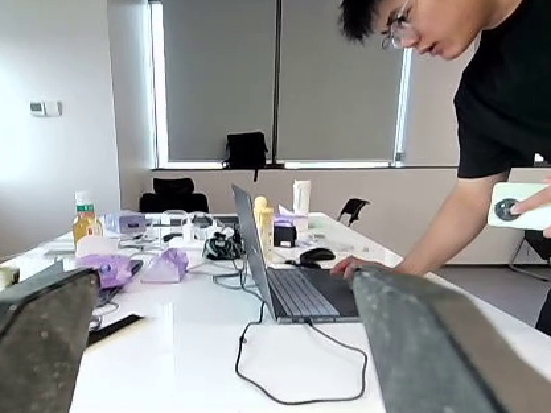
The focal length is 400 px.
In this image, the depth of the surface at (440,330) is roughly 6.7cm.
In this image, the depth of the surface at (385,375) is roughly 8.3cm.
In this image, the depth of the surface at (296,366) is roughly 53.1cm.
